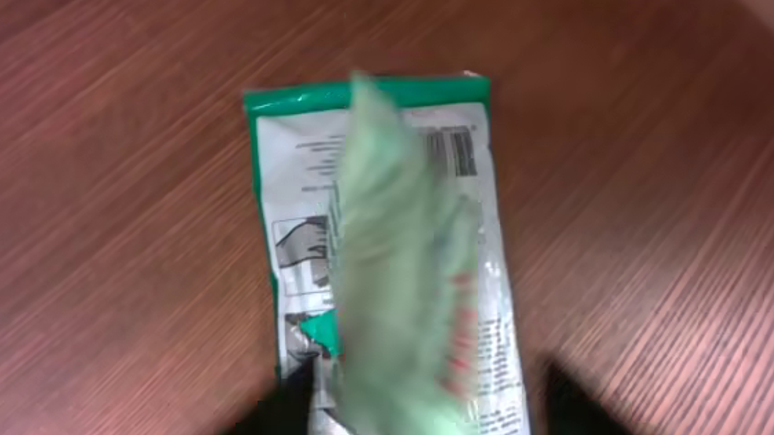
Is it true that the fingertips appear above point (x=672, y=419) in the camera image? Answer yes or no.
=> yes
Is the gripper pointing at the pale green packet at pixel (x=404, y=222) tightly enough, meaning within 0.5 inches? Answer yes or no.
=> no
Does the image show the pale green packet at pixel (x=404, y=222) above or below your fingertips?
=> above
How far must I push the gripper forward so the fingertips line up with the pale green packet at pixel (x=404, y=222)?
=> ~0.130 meters
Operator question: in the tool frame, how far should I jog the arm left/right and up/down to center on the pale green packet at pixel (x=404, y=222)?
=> left by 0.013 meters and down by 0.030 meters
